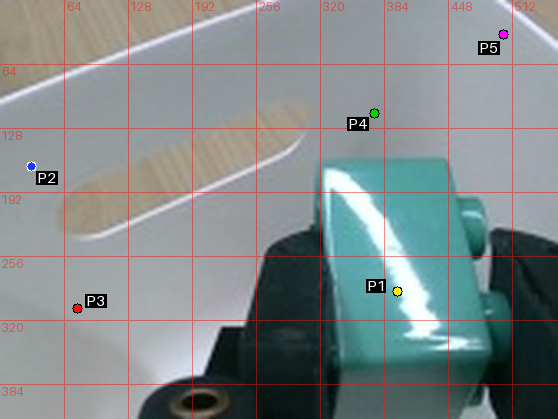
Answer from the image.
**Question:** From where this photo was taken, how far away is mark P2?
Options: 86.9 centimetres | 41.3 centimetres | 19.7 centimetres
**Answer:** 19.7 centimetres

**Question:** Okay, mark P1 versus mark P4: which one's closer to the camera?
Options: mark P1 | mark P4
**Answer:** mark P1

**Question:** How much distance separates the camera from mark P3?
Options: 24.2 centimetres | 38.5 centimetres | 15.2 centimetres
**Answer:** 24.2 centimetres

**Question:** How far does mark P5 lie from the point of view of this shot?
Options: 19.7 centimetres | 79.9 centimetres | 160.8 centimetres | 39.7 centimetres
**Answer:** 19.7 centimetres

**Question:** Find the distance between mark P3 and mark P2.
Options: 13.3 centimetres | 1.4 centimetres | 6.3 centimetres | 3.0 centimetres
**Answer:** 6.3 centimetres

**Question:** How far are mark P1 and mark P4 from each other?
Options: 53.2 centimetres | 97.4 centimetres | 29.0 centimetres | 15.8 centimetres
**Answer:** 15.8 centimetres

